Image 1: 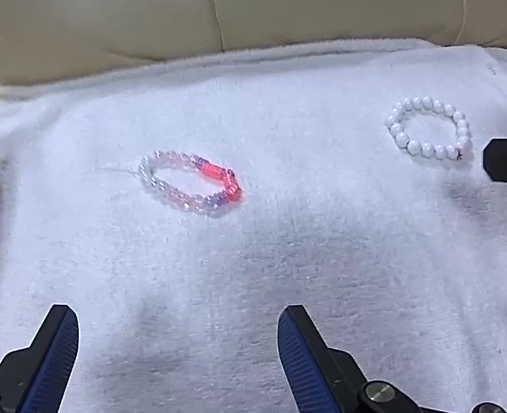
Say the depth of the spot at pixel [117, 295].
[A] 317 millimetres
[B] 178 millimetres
[B]
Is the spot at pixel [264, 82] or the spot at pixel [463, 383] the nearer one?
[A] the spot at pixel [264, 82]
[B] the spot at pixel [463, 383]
[B]
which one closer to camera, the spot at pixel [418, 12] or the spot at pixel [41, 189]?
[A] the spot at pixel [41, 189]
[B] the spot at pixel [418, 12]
[A]
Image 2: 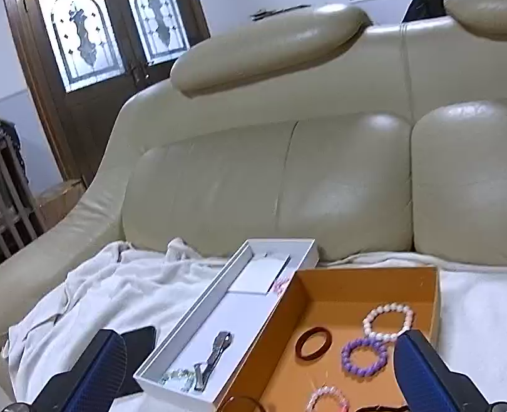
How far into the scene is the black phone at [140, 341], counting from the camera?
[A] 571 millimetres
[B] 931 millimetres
[A]
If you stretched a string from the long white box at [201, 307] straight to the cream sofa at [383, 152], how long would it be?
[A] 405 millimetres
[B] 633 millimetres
[A]
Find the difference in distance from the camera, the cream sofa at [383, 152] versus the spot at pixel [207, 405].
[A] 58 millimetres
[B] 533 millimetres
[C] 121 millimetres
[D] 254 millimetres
[D]
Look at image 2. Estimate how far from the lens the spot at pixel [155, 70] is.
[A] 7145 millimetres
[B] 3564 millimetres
[B]
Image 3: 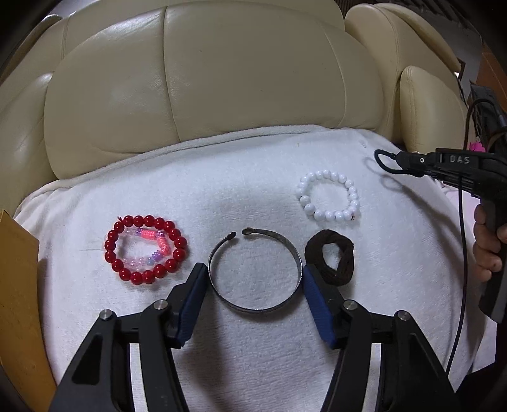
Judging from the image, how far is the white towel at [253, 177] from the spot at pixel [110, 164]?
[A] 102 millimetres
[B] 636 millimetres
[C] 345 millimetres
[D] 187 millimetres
[D]
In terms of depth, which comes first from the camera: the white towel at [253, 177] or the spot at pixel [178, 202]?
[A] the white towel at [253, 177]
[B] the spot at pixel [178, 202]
[B]
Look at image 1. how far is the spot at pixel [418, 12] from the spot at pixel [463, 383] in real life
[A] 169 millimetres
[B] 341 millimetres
[B]
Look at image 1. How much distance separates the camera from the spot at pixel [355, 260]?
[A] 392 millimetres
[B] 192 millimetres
[B]
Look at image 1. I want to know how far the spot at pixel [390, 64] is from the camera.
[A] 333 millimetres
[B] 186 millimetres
[A]
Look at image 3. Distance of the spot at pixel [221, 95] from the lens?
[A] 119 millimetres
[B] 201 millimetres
[B]
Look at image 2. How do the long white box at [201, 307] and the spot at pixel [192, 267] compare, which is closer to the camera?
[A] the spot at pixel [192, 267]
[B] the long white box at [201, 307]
[B]
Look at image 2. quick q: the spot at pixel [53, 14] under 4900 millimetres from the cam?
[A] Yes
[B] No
[A]
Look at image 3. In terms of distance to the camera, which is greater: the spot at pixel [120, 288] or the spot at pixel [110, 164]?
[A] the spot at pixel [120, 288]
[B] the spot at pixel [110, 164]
[B]
